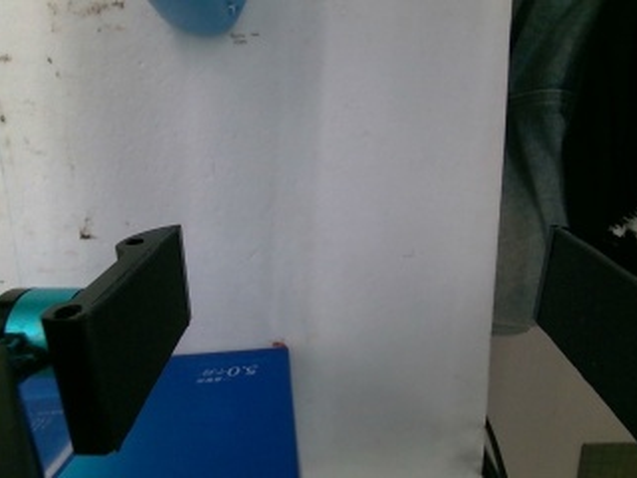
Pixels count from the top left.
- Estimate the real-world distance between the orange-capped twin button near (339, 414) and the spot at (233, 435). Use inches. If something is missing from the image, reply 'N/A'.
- N/A
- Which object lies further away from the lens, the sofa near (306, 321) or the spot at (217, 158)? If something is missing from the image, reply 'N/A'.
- N/A
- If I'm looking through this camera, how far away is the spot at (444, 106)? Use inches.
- From where the picture was taken, the spot at (444, 106) is about 10.4 inches away.
